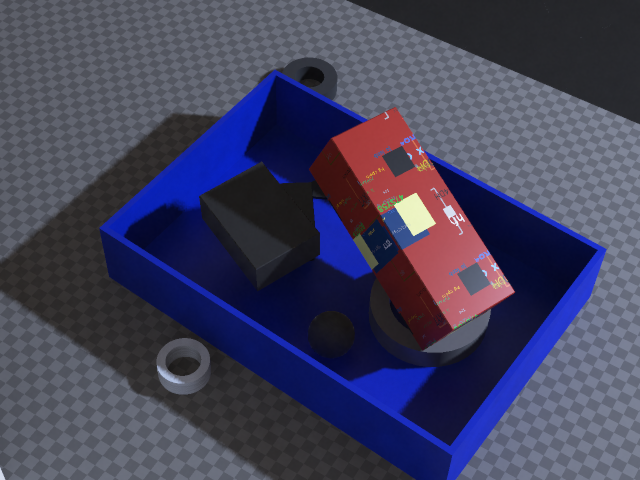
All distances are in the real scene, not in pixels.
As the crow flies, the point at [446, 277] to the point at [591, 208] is 263 mm.
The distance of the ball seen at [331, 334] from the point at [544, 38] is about 1770 mm.
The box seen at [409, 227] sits 1008 mm from the camera.
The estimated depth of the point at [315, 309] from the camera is 1108 mm.
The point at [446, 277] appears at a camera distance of 1002 mm.
